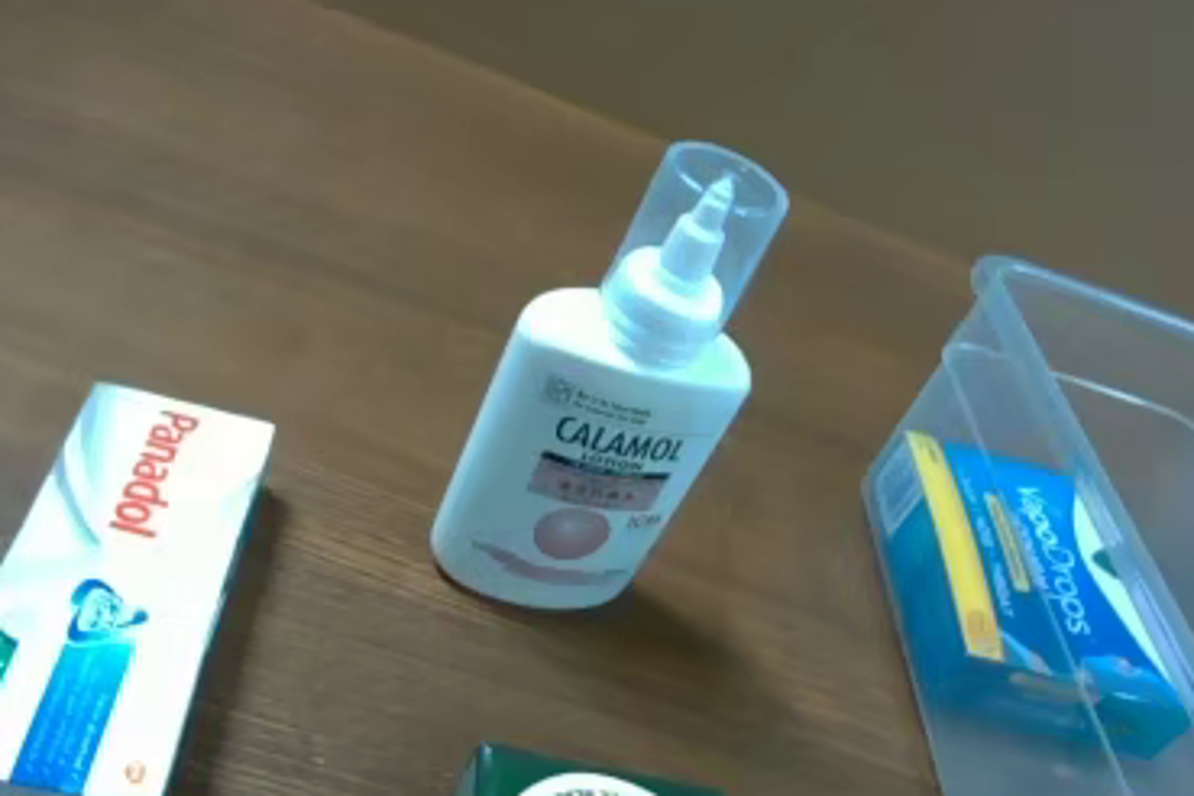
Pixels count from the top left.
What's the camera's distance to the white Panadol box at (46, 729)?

About 214 mm.

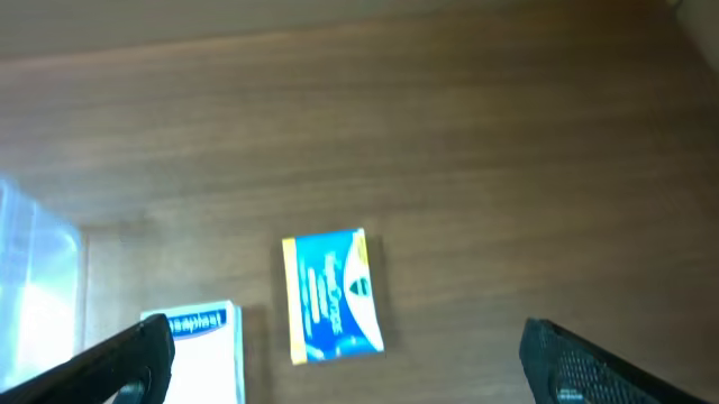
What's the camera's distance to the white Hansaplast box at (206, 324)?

About 311 mm.

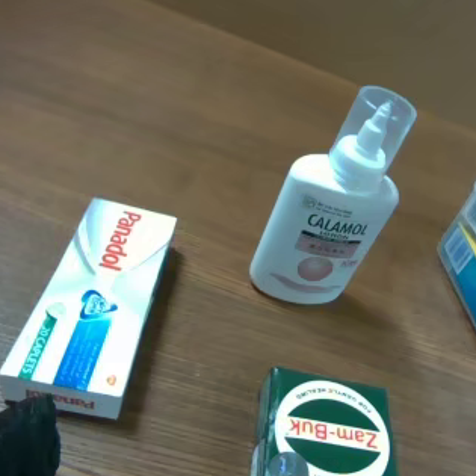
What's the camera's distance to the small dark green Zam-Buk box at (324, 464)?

About 217 mm.

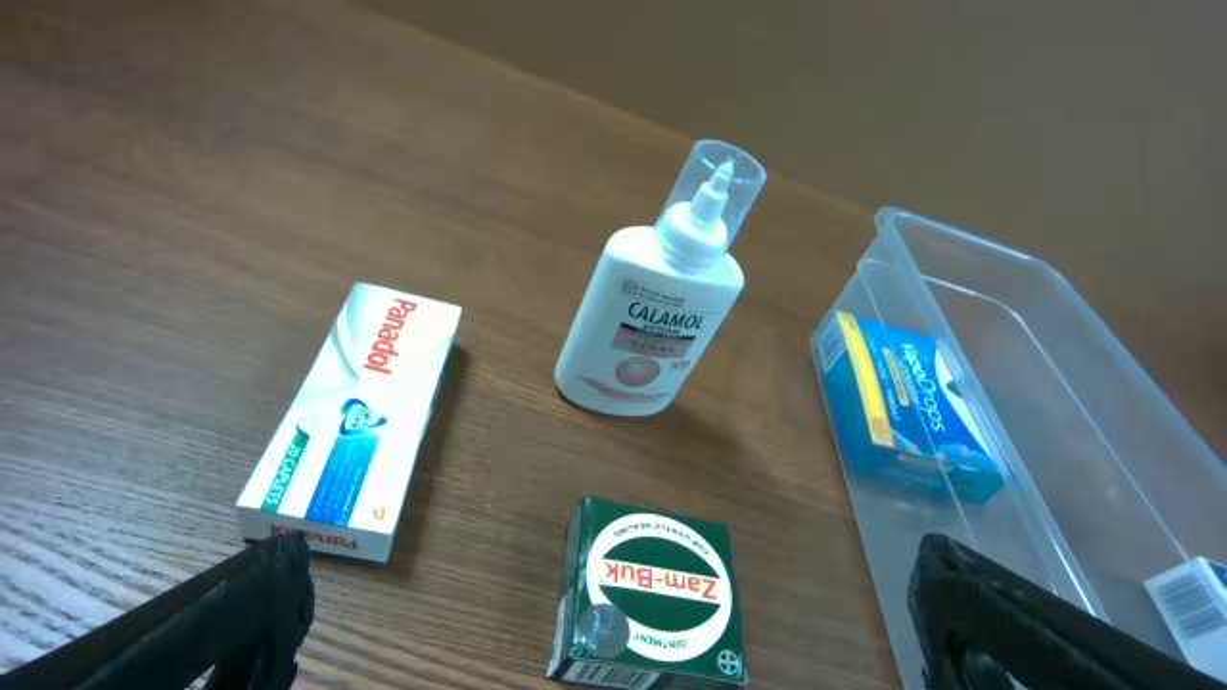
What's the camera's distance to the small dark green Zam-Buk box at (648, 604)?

About 220 mm.

